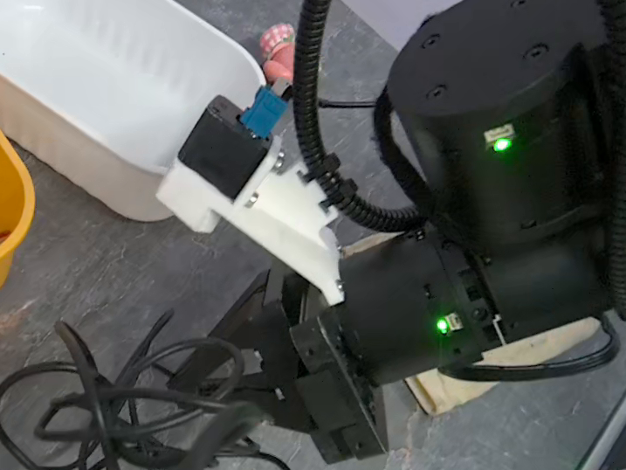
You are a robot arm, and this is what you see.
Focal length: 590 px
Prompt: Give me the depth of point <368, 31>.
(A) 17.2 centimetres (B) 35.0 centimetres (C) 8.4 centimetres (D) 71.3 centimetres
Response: (D)

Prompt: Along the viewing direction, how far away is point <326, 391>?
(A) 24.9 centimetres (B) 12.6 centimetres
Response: (A)

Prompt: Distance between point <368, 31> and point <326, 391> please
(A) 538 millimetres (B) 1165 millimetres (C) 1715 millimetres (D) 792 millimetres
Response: (A)

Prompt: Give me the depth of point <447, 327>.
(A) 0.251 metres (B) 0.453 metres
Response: (A)

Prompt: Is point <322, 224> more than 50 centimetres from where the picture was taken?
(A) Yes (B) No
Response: (B)

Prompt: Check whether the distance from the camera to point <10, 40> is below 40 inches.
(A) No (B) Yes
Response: (B)

